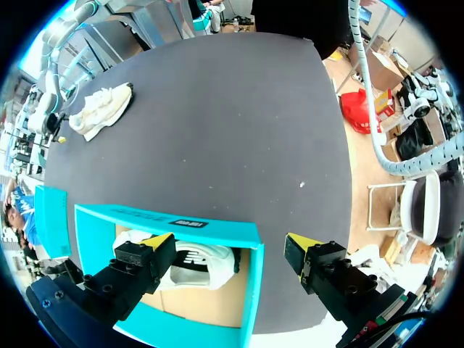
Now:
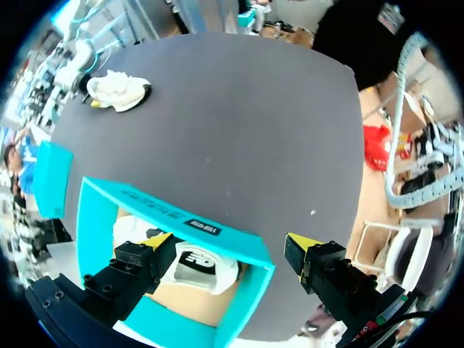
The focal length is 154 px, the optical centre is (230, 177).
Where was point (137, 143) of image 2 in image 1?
[120, 162]
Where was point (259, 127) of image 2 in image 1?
[227, 118]
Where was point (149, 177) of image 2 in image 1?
[137, 191]
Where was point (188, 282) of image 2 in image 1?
[188, 283]
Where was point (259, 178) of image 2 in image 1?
[239, 166]
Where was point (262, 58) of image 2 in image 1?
[219, 54]
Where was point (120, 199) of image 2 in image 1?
[110, 215]
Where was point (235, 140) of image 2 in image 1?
[207, 135]
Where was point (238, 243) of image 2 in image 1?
[224, 231]
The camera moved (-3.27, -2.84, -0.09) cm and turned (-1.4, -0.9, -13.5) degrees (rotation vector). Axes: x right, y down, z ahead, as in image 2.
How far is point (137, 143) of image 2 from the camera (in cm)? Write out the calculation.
In image 1: (120, 162)
Lens distortion: too large to triangulate
Depth ≈ 35.3 cm
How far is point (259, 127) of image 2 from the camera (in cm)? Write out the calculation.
In image 1: (227, 118)
Lens distortion: small
Without the rotation = (227, 118) rotated by (1.4, 0.9, 13.5) degrees = (244, 115)
Parallax in x = 244 − 259 = -15 px
Pixels from centre = 244 − 230 = 14 px
Depth = (focal length × move right − pixels from centre × move ahead) / parallax = (154 × (-3.27) − 14 × (-0.09)) / (-15) = (-503.58 − (-1.26)) / (-15) = -502.32 / (-15) = 33.5 cm
